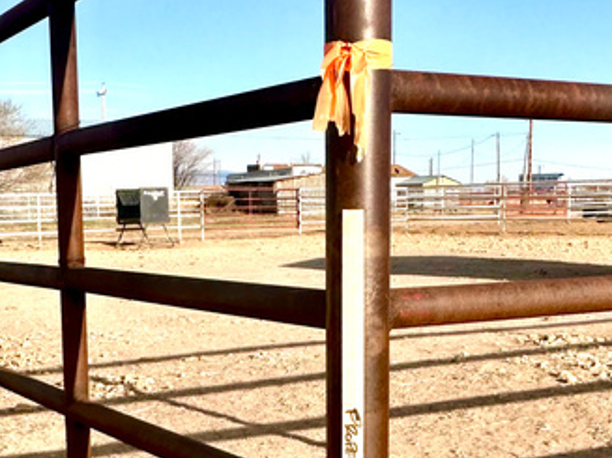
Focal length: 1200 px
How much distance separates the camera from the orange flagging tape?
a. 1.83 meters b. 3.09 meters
a. 1.83 meters
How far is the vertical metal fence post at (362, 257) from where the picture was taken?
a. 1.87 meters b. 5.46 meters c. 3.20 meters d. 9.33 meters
a. 1.87 meters
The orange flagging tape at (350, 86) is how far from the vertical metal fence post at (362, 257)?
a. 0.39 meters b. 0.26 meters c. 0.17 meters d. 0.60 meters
b. 0.26 meters
